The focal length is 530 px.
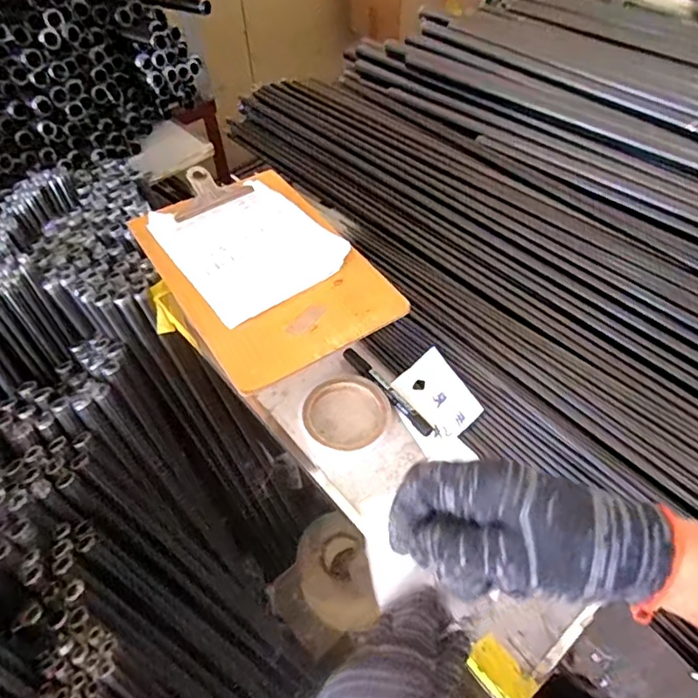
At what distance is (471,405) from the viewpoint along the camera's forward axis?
1.860ft

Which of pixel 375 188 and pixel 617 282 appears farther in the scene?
pixel 375 188

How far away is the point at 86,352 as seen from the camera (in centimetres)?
71.3

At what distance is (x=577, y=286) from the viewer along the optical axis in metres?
0.662

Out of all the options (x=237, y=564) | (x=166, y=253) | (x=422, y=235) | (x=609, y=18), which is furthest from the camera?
(x=609, y=18)

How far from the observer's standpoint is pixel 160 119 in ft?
3.048

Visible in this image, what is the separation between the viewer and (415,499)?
296 mm

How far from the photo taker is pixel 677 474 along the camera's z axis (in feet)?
1.676

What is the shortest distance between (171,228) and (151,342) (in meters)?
0.184

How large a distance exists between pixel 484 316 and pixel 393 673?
1.465 feet

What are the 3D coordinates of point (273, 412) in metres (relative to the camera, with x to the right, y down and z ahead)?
(-0.084, 0.070, 0.591)

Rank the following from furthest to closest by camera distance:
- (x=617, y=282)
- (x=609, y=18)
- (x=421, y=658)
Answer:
(x=609, y=18) → (x=617, y=282) → (x=421, y=658)

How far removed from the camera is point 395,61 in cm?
94.3

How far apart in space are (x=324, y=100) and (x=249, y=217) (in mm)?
424

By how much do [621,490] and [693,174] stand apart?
1.667 feet

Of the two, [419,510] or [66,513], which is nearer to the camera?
[419,510]

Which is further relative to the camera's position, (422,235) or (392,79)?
(392,79)

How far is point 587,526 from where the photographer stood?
26.4 cm

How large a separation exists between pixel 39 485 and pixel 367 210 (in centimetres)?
55.3

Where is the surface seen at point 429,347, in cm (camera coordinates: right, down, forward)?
(9.2, -0.2, 61.4)

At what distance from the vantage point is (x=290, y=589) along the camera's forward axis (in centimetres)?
100.1

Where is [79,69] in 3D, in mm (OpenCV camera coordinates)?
(-382, -396, 757)

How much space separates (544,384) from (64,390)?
1.959ft
